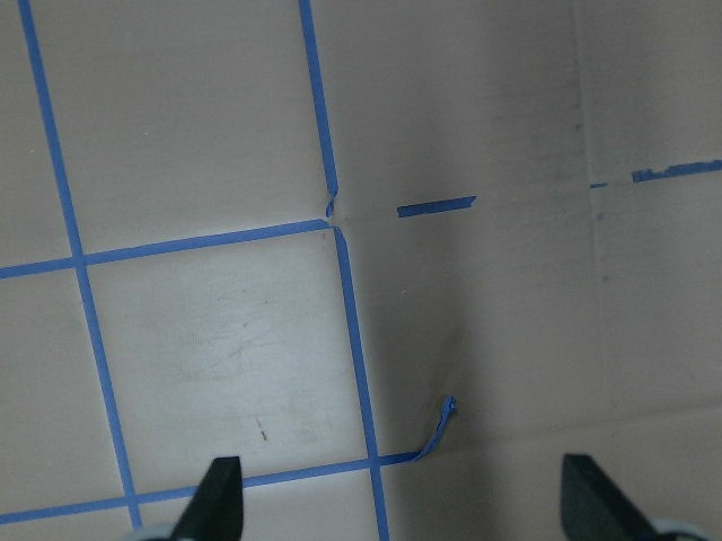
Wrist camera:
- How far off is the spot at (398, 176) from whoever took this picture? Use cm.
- 48 centimeters
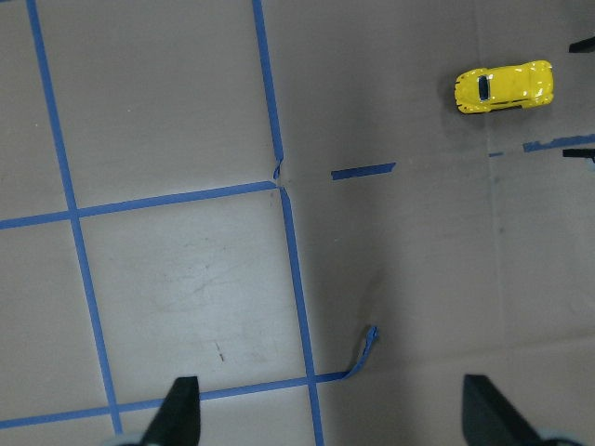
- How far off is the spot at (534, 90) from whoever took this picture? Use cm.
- 46 centimeters
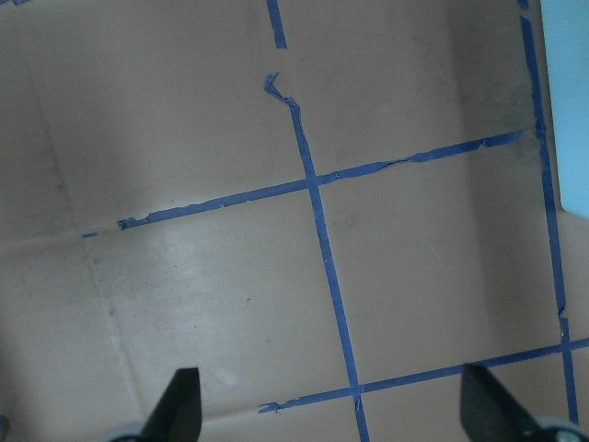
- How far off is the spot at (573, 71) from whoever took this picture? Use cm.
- 38 centimeters
